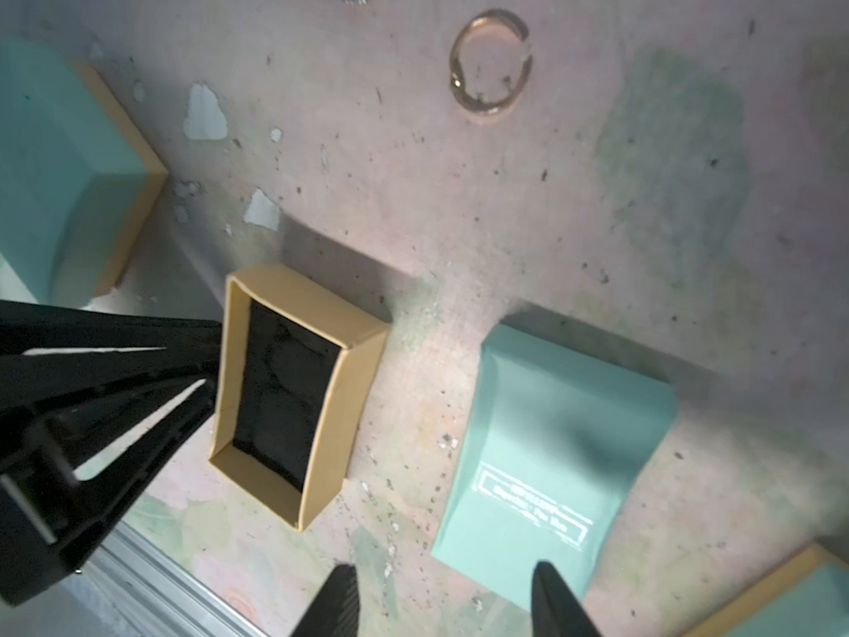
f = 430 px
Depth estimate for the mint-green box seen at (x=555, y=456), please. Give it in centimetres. Roughly 11.8 cm.
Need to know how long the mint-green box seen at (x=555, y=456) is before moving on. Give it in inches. Probably 3.2 in.
